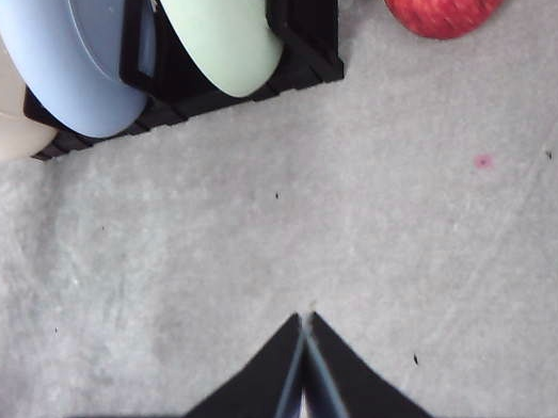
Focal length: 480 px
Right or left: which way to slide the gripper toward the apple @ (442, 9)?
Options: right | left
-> right
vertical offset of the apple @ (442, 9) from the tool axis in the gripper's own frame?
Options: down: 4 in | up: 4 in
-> up: 4 in
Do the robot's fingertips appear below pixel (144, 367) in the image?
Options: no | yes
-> no
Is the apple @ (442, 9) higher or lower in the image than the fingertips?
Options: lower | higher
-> higher
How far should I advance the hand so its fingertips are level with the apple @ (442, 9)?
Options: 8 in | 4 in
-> 8 in
